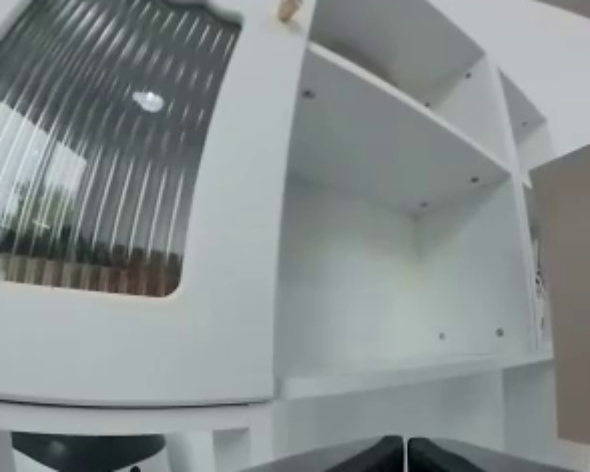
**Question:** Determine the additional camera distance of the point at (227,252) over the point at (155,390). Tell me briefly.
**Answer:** That's about 4.1cm.

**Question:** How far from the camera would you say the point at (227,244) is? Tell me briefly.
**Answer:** It's roughly 20.3cm from the lens.

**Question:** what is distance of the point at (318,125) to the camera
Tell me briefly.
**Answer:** 41.2cm or so.

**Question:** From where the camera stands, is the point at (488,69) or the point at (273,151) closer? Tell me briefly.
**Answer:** The point at (273,151) is closer.

